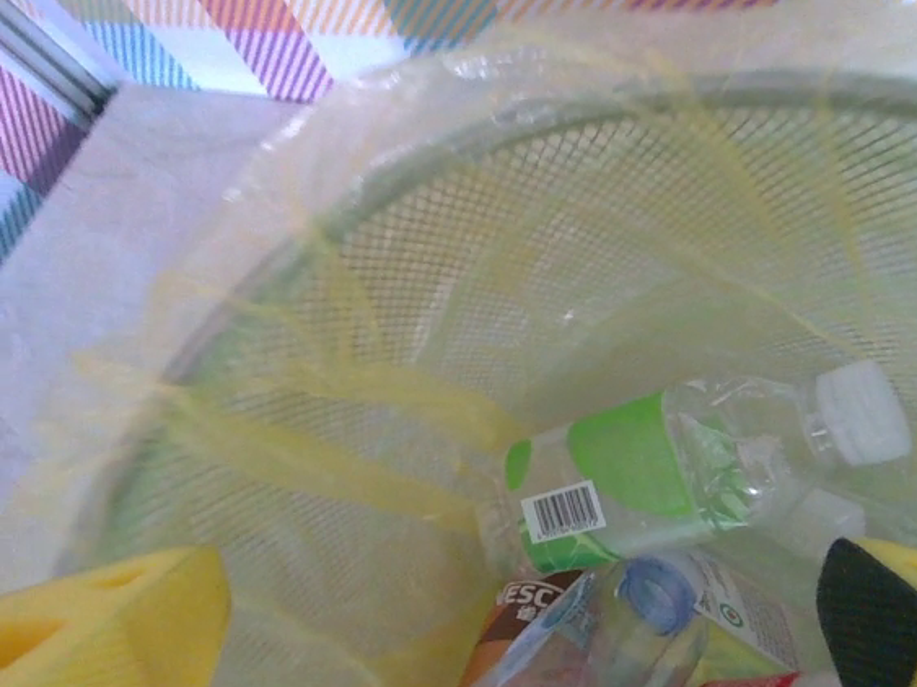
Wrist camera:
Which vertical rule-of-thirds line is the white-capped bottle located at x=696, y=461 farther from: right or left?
left
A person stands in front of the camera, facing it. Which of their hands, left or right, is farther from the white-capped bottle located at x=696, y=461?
right
